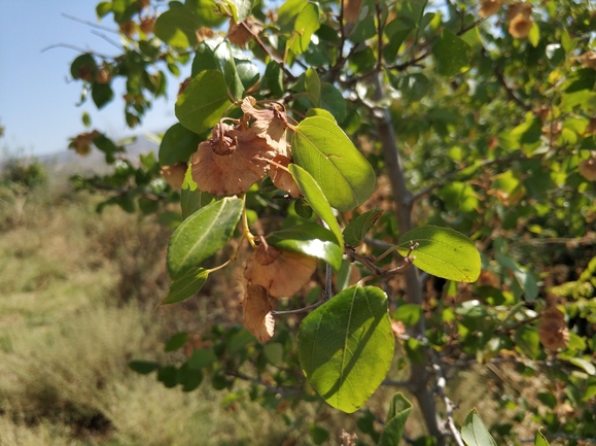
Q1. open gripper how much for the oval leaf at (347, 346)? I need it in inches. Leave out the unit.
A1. 1.1

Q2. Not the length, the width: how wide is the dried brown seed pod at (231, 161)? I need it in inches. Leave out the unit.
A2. 1.0

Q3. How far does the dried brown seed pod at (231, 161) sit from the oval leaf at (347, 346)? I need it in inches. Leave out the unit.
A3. 2.5

